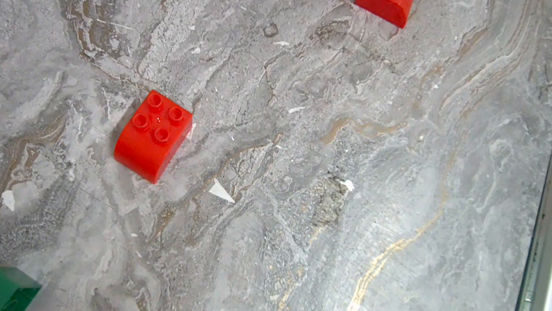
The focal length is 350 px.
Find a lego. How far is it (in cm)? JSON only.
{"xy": [151, 137], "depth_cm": 21.9}
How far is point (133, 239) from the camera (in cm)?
21.9
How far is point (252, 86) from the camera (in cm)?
26.2
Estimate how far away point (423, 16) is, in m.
0.309
